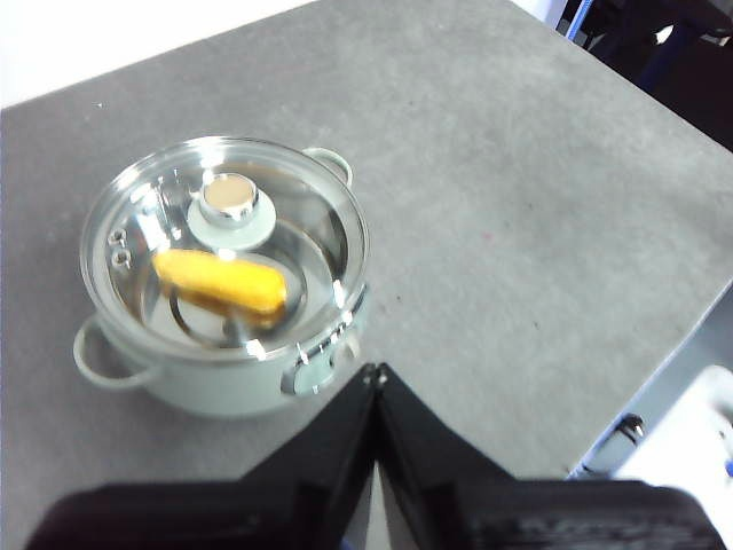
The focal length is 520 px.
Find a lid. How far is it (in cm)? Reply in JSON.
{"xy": [253, 201], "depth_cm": 42.2}
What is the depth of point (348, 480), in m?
0.09
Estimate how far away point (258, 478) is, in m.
0.08
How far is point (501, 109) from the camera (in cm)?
82.4
